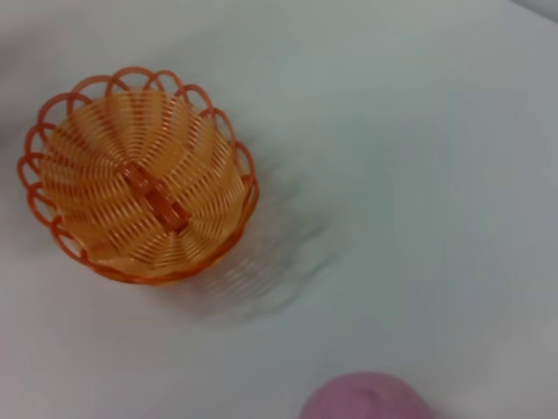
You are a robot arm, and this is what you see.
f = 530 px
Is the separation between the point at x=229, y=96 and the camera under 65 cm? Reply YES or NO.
YES
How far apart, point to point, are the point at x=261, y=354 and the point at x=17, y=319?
15.2 cm
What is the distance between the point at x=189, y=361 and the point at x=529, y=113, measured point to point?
26.8 cm
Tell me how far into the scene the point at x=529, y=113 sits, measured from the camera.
35.5 cm
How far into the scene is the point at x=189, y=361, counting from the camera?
28.6 cm
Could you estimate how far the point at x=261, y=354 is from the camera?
28.2 cm
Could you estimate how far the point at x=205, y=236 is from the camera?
31.3 cm
